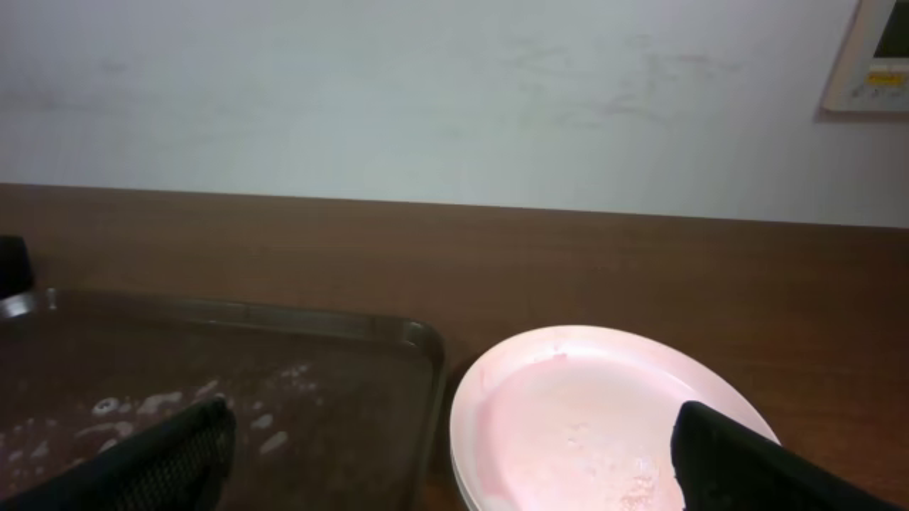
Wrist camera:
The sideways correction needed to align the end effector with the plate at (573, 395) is 8 cm right.
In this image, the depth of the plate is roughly 31 cm.
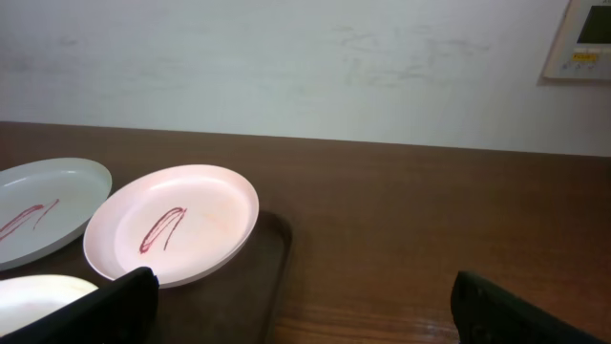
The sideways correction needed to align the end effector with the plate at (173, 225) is 15 cm left.
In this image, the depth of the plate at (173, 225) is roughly 37 cm.
